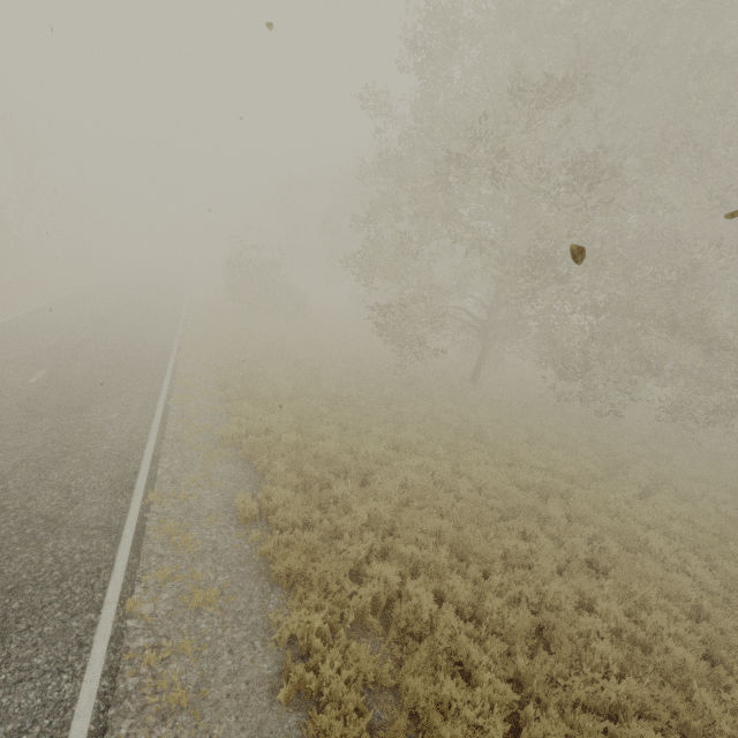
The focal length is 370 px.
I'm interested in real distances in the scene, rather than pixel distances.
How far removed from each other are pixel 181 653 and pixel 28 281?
31.2 metres

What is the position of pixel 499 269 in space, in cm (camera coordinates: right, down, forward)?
(576, -439, 1623)

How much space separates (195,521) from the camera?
24.3 feet

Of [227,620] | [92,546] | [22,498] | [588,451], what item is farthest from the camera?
[588,451]

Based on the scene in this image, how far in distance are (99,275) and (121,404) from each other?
3411 centimetres

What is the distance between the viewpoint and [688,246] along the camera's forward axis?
12953 mm

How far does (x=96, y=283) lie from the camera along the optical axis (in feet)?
102

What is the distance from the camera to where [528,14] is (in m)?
13.3

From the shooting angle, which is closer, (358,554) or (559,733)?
(559,733)

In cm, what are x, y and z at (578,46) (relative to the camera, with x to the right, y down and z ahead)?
(653, -1006, 1152)

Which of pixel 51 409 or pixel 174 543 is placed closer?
pixel 174 543

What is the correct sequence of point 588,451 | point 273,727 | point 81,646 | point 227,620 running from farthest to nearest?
1. point 588,451
2. point 227,620
3. point 81,646
4. point 273,727

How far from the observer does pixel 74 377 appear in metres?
12.2

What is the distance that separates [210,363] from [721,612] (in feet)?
58.2

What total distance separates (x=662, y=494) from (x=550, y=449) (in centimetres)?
341

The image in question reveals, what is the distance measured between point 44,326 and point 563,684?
22242 millimetres

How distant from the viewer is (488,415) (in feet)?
52.2

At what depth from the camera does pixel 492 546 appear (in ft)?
26.9

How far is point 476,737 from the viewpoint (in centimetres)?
458

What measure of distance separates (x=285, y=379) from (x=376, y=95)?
41.1 feet

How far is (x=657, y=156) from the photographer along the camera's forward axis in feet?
41.0

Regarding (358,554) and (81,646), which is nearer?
(81,646)

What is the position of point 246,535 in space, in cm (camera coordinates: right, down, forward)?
(-242, 329, 729)
